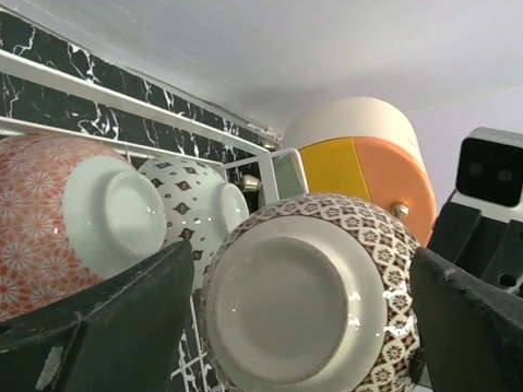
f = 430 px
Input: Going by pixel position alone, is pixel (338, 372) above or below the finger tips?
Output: below
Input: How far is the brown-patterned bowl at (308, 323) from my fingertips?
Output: about 24 mm
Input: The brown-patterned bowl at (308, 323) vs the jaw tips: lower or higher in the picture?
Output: lower
